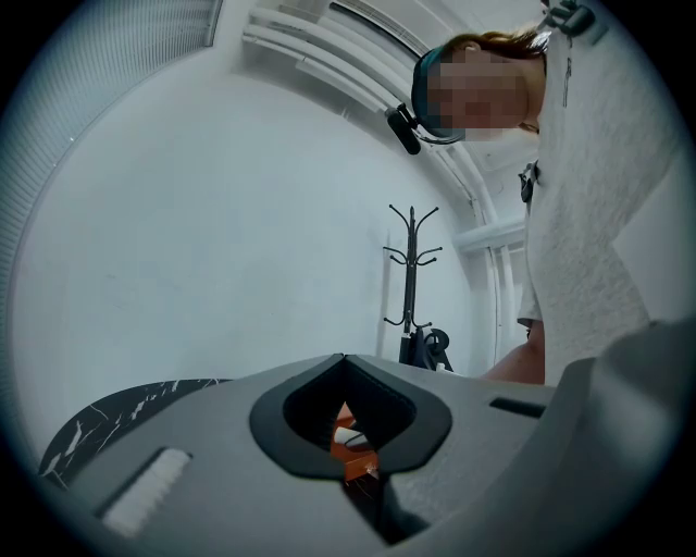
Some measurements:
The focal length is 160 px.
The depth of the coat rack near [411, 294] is 831 mm.
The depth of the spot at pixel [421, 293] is 1195 mm.
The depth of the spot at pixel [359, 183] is 1060 mm.
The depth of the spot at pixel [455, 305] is 1489 mm.
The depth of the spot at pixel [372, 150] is 1232 mm.
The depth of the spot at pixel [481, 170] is 1650 mm.
